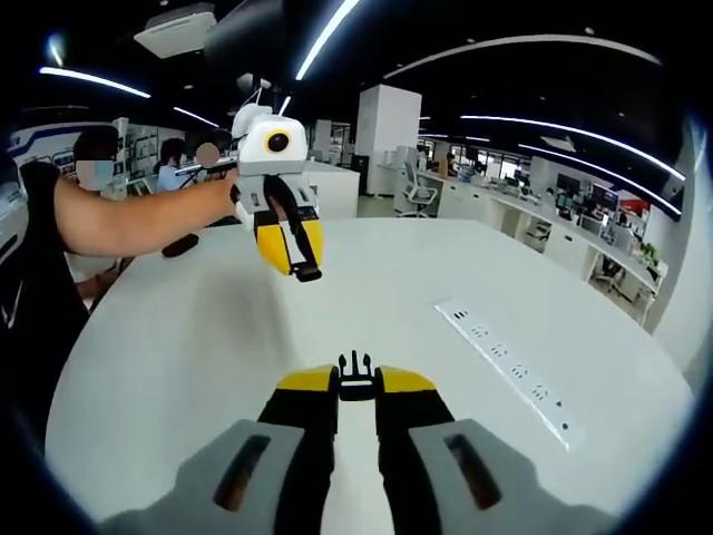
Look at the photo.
Prompt: What depth does the camera see the spot at (496, 312) at (cm)? Answer in JSON.
Response: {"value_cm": 32.3}

Prompt: How much farther from the camera is the spot at (480, 182) than the spot at (534, 314) (cm)? Answer in JSON.
Response: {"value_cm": 280.6}

Prompt: Who's farther from the camera here, the spot at (469, 177) or the spot at (330, 273)? Answer in JSON.
Response: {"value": "spot at (469, 177)"}

Prompt: What is the depth value of the spot at (500, 217) (cm)? Answer in JSON.
Response: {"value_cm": 231.4}

Prompt: Need depth of the spot at (524, 354) from the camera. Answer in cm. Answer in JSON.
Response: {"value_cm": 23.8}

Prompt: Length of the straight line joining the spot at (524, 354) and the spot at (480, 182) (cm)? Answer in JSON.
Response: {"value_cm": 365.1}

Prompt: Find the distance between the spot at (500, 217) and the spot at (534, 314). Answer in cm. Answer in JSON.
Response: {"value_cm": 250.8}

